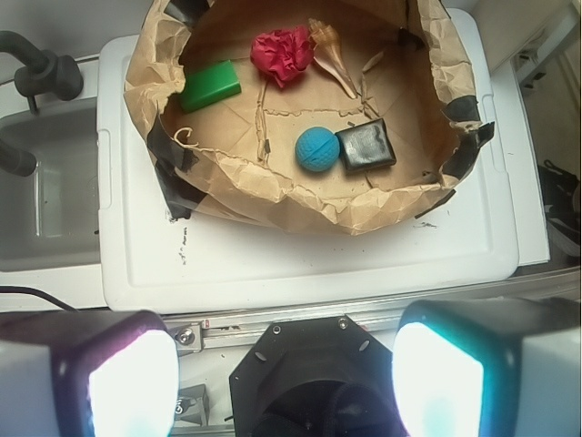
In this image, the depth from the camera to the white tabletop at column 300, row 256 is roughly 11 in.
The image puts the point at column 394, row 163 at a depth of 11 in.
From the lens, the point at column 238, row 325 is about 11 in away.
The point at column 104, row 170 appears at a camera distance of 12 in.
